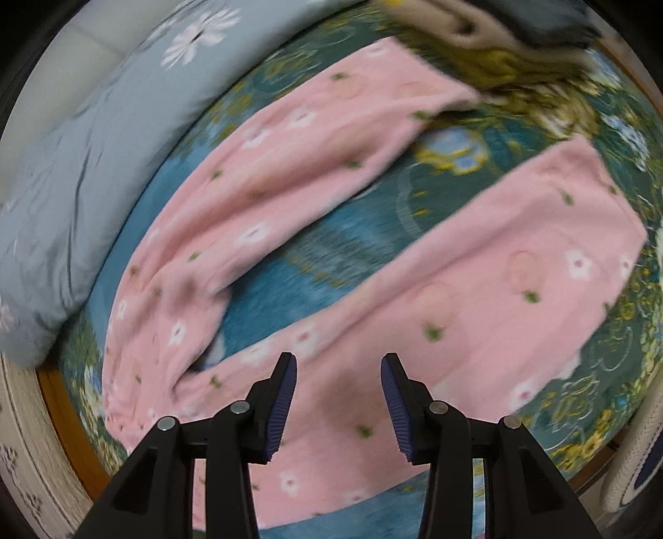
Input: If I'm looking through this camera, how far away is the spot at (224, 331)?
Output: about 277 millimetres
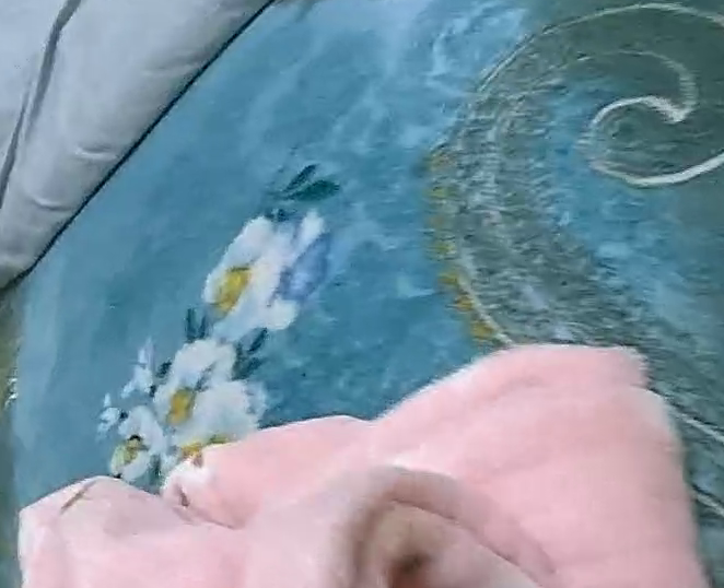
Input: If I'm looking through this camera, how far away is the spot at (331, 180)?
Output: about 340 millimetres
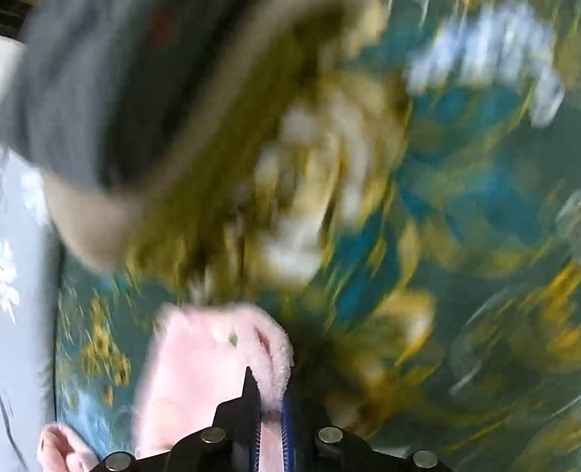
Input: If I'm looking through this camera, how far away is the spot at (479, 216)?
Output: about 124 millimetres
